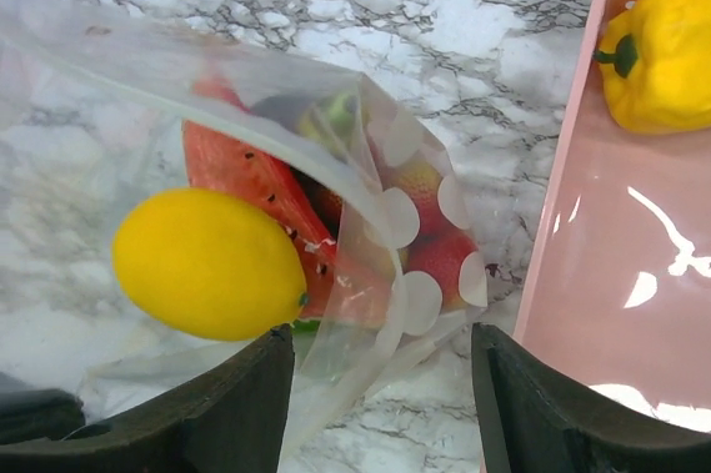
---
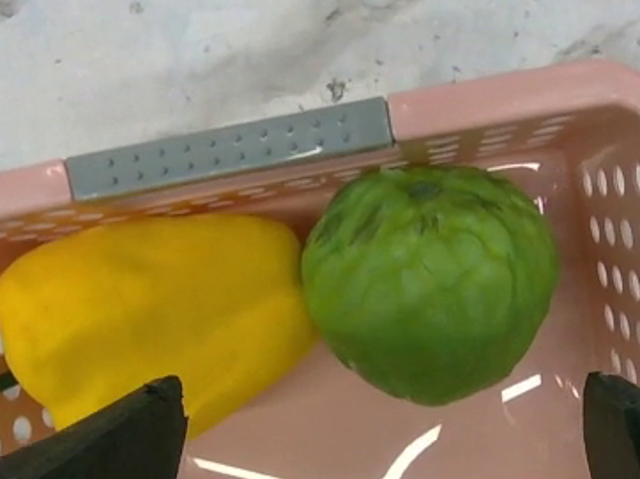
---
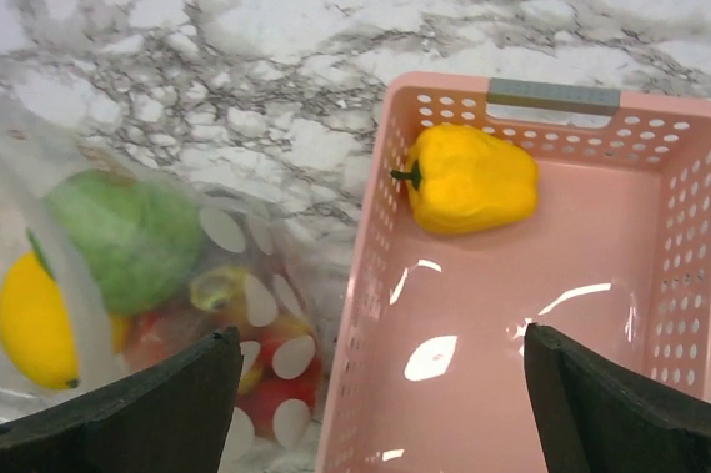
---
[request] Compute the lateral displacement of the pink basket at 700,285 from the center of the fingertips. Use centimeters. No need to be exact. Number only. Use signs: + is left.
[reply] -18
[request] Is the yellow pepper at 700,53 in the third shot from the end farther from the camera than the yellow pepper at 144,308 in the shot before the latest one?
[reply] Yes.
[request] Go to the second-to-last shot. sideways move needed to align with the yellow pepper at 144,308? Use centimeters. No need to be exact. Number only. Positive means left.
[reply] 7
